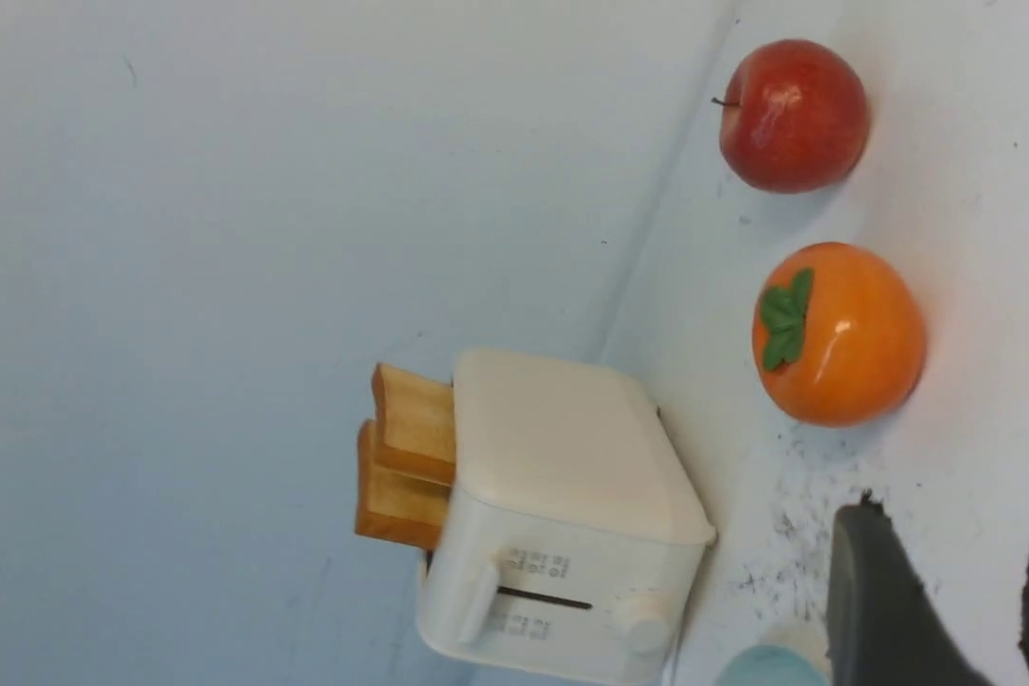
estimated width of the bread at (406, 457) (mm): 50
